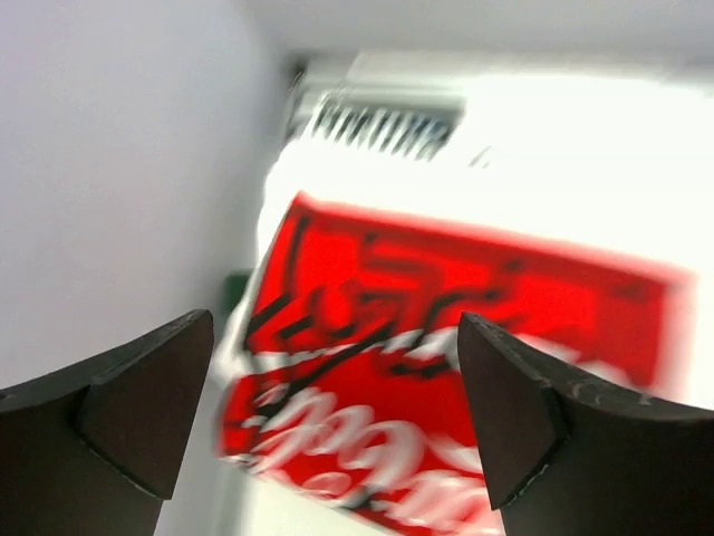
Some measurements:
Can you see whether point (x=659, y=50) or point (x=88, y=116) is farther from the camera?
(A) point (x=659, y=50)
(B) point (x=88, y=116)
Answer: (A) point (x=659, y=50)
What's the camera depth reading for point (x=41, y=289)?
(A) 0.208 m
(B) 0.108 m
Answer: (A) 0.208 m
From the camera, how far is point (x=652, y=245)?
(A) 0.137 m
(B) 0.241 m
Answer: (B) 0.241 m
